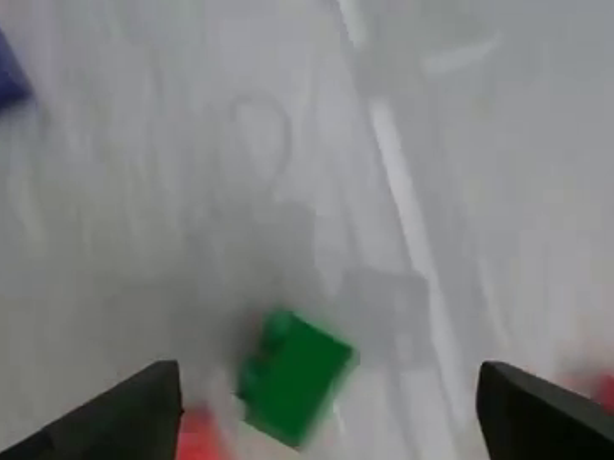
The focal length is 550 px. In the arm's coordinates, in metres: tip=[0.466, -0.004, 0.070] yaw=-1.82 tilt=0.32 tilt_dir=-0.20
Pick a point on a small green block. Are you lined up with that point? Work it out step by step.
Small green block: pixel (295, 376)
Where the gripper would land: (319, 356)
Offset right in the picture ≈ -0.006 m
Offset up in the picture ≈ -0.006 m
Picture right, in the arm's axes = (cos(yaw), sin(yaw)) = (cos(-1.82), sin(-1.82)) = (-0.247, -0.969)
Picture up, in the arm's axes = (-sin(yaw), cos(yaw)) = (0.969, -0.247)
Move = offset right × picture right + offset up × picture up = -0.006 × (-0.247, -0.969) + (-0.006) × (0.969, -0.247) = (-0.004, 0.007) m
Target = tip + move = (0.466, -0.004) + (-0.004, 0.007) = (0.462, 0.003) m
Length of the move = √((-0.004)² + 0.007²) = 0.008 m
Lined up (within 0.02 m)? 0.008 < 0.02, so yes
